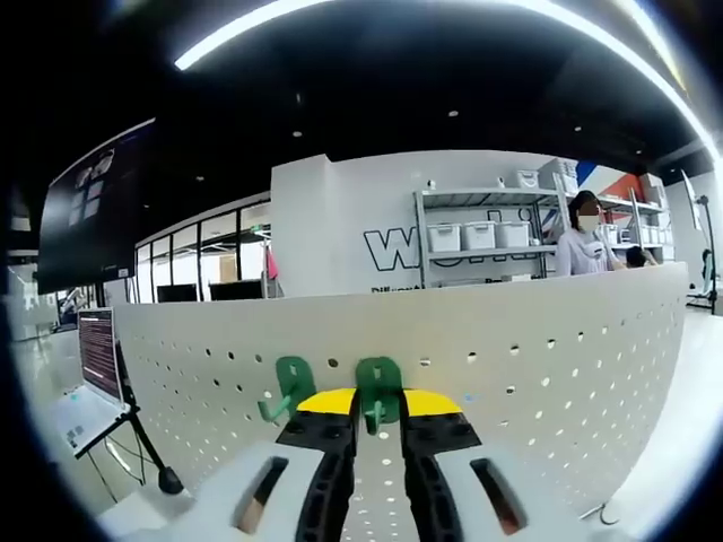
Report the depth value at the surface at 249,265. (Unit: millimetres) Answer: Around 3344 millimetres.
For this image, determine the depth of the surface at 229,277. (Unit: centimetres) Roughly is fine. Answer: Depth: 337 centimetres.
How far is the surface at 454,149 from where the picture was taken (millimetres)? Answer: About 2608 millimetres.
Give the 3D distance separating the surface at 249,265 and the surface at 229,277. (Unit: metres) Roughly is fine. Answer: About 0.44 metres, straight-line.
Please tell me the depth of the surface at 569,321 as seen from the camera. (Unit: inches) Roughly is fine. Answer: I'd say 4 inches.
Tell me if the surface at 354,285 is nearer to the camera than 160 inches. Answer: yes
